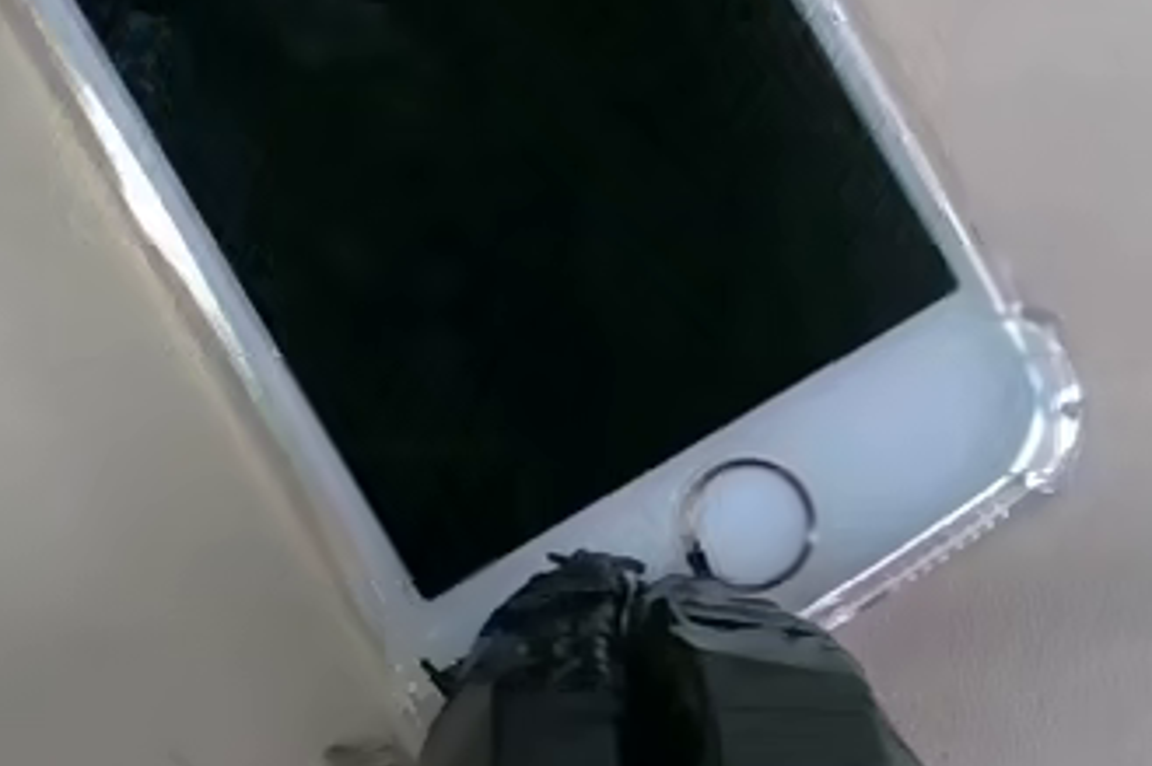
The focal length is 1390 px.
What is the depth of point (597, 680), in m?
0.081
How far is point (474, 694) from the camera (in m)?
0.079
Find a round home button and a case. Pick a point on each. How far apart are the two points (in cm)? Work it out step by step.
Round home button: pixel (747, 515), depth ≈ 10.6 cm
Case: pixel (1052, 403), depth ≈ 11.1 cm
Gap in the image plane ≈ 2.7 cm
Depth gap = 11.1 − 10.6 = 0.5 cm
Straight-line distance = √(gap in the image plane² + depth gap²) = √(2.7² + 0.5²) = 2.7 cm
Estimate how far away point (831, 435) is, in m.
0.108
